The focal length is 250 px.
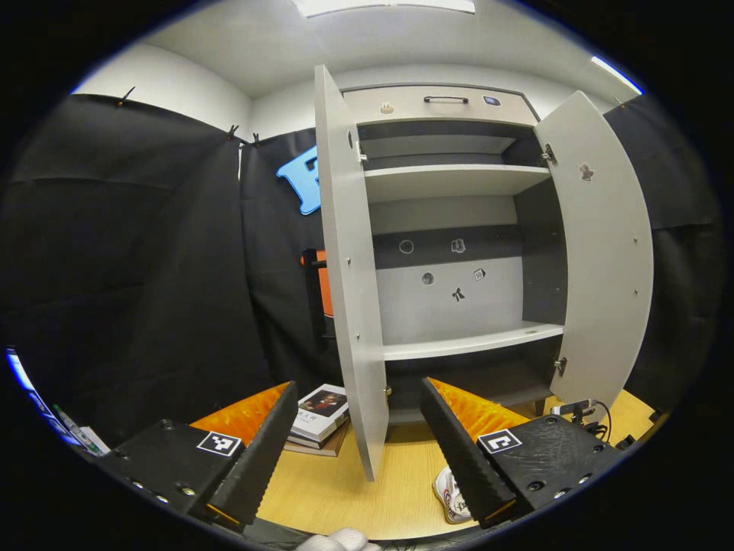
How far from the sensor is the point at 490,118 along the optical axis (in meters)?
0.401

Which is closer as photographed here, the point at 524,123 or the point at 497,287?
the point at 524,123

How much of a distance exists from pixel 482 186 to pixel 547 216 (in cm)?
19.2

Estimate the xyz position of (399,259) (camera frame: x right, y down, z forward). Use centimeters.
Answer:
(9.3, -5.4, 69.5)

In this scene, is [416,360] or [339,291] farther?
[416,360]

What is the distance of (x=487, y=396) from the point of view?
1.645 feet

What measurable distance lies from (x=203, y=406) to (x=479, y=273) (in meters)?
1.064

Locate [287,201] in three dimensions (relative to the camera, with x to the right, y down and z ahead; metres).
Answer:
(-0.318, -0.339, 0.911)

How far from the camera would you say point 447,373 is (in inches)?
26.00

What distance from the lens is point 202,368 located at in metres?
0.660

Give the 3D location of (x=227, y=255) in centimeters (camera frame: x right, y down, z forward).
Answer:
(-54.7, -9.2, 84.8)

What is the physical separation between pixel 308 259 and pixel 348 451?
1.917 ft

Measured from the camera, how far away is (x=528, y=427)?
0.212 ft

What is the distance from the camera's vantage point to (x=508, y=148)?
1.780 feet

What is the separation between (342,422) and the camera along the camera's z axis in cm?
56.4

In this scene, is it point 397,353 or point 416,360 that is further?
point 416,360

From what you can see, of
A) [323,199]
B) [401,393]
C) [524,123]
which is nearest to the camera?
[323,199]

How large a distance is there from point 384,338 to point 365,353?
0.423 meters

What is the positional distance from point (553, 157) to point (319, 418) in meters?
0.927

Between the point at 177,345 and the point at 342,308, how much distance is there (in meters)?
0.727

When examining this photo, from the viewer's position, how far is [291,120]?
1006mm

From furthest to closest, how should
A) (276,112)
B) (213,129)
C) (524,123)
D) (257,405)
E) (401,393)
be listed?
(276,112)
(213,129)
(401,393)
(524,123)
(257,405)

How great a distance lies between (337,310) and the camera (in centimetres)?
24.3
